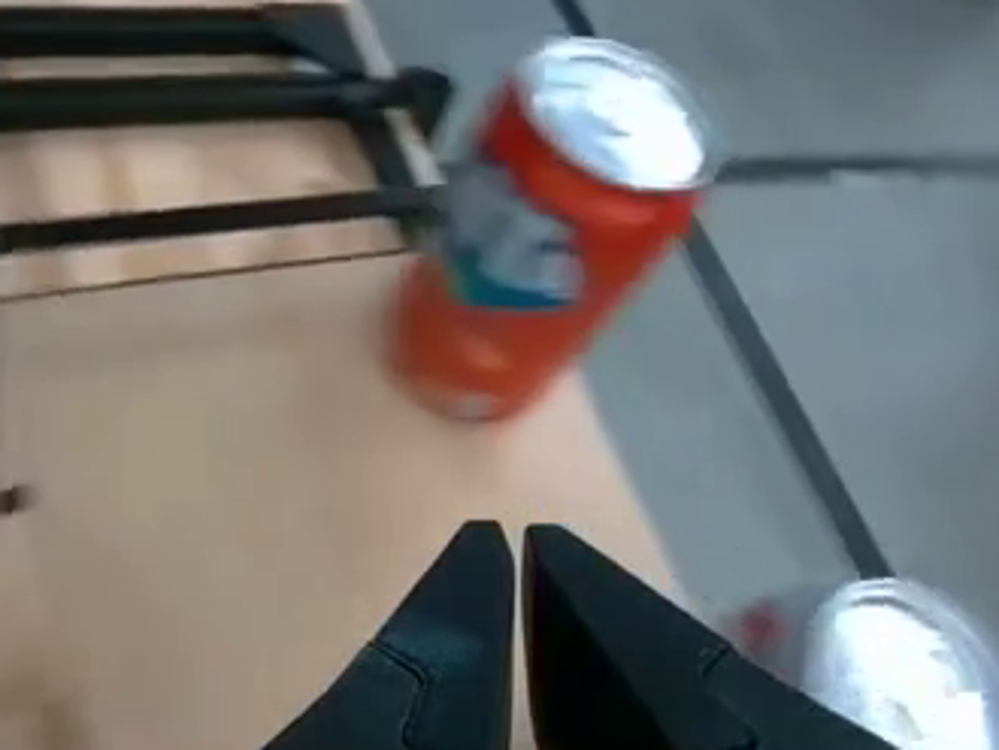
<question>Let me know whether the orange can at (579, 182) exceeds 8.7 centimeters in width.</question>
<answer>no</answer>
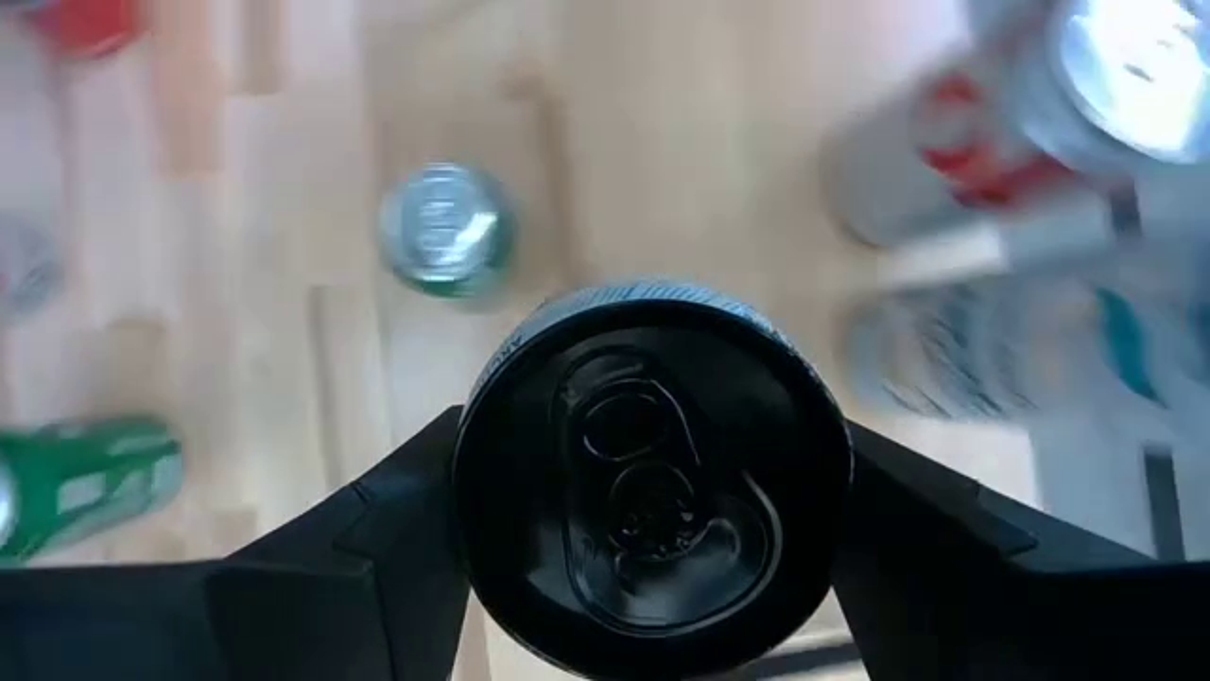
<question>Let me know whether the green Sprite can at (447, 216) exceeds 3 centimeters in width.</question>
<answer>yes</answer>
